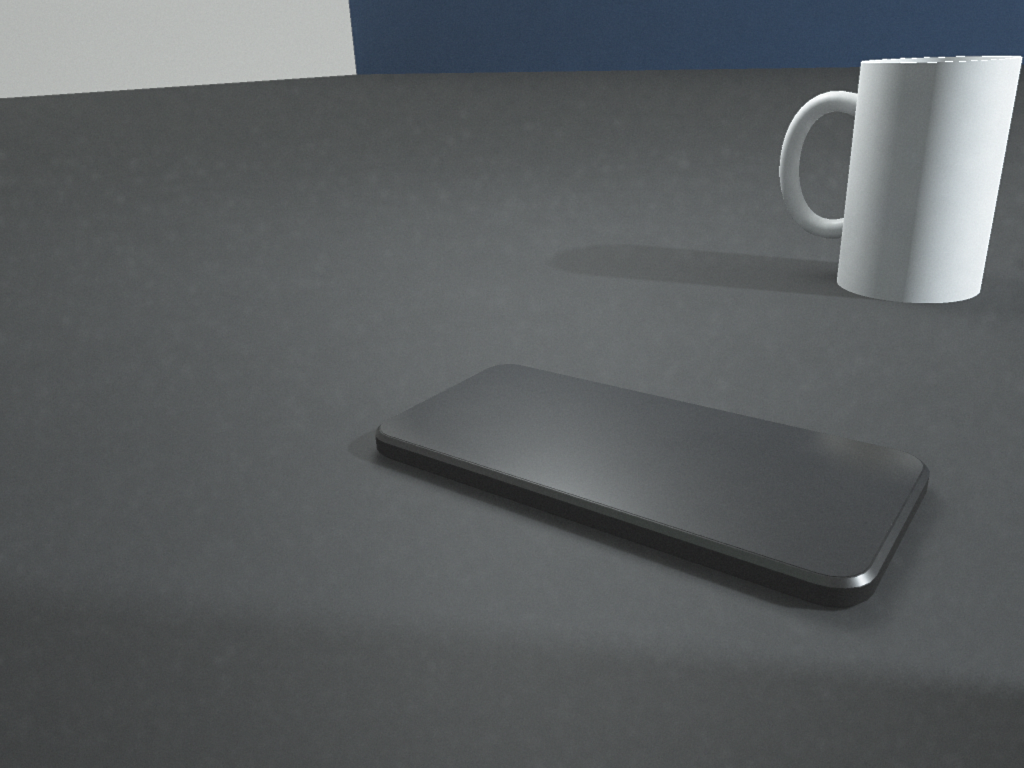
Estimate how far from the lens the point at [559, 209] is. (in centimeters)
65.2 centimetres
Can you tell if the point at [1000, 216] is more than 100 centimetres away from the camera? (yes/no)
No
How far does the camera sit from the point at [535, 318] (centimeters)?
39.5 centimetres
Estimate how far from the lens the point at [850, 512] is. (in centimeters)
20.9 centimetres
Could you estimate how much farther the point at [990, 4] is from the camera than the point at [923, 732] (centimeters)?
237.9 centimetres
